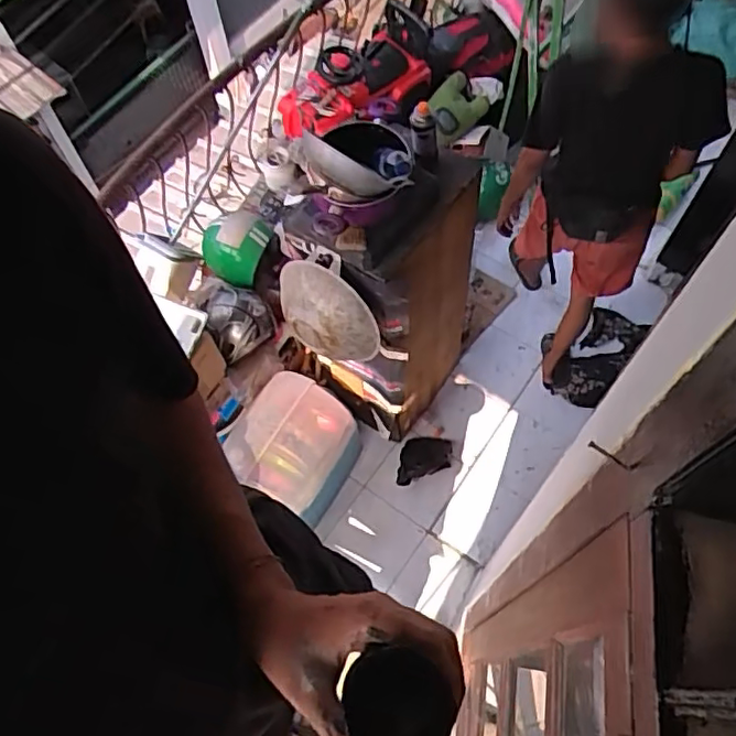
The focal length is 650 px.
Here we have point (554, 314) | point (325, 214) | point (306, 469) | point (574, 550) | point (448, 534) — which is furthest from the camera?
point (554, 314)

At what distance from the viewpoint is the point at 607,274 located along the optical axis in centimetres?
220.0

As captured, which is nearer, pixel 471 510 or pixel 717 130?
pixel 717 130

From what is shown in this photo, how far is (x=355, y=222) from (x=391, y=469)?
1297 millimetres

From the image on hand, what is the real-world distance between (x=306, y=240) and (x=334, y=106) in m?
1.088

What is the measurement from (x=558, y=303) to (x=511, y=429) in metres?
0.605

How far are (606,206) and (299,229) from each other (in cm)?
95.8

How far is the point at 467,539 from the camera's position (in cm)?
250.9

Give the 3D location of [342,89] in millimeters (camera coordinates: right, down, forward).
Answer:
(-99, -1062, 2478)

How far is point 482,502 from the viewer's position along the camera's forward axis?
2587 mm

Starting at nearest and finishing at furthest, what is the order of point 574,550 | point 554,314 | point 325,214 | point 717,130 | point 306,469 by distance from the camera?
point 574,550, point 325,214, point 717,130, point 306,469, point 554,314

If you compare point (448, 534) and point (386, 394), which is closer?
point (386, 394)

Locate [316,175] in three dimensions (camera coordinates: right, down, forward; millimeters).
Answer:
(-114, -430, 1451)

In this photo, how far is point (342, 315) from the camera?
65.89 inches

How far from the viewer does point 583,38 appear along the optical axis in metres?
2.502

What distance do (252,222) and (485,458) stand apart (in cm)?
131.8

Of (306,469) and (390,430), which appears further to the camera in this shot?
(390,430)

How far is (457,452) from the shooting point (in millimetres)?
2611

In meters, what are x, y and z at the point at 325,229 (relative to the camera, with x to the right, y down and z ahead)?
(-0.096, -0.313, 1.470)

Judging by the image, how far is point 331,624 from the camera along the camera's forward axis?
40.0 cm

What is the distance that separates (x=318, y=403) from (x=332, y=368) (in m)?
0.143

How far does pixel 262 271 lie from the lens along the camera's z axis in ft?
7.445

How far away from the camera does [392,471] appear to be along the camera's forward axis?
2569 mm
